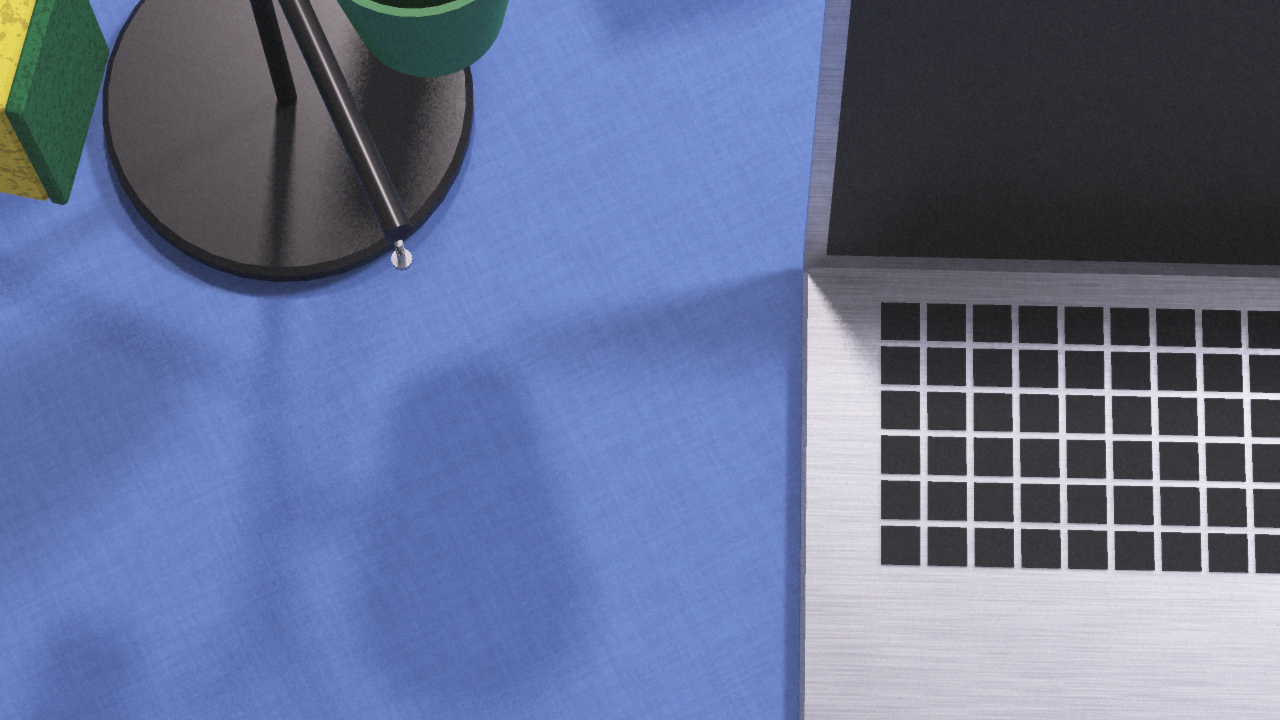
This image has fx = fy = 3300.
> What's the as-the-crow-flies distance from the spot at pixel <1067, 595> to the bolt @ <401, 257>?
0.37 meters
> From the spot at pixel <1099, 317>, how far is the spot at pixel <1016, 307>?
0.03 meters
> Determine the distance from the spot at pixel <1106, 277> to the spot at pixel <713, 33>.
0.20 meters
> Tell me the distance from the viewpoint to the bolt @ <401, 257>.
1.11 meters
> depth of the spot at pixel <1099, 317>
1.37 meters
